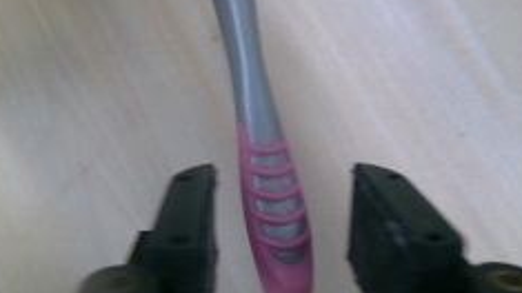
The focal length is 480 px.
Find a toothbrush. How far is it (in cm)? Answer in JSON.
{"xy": [272, 203], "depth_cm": 10.2}
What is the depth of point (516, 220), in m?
0.17
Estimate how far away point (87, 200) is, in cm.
21.4
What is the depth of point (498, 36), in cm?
16.7
